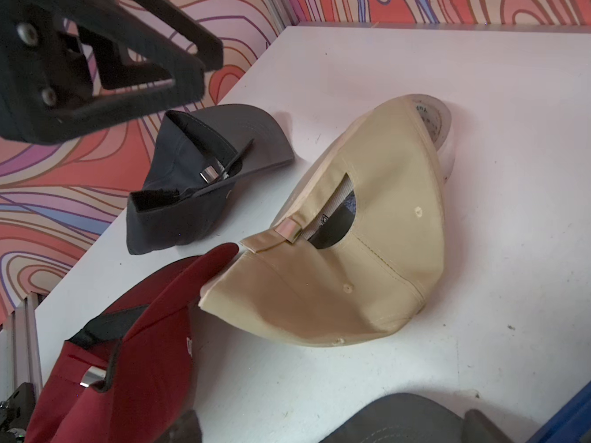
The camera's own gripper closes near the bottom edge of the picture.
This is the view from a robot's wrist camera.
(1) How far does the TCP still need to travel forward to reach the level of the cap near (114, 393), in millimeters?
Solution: 72
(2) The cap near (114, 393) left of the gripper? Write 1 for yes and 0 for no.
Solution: 1
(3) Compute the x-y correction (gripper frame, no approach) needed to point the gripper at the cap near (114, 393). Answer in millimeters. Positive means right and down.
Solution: (-144, 72)
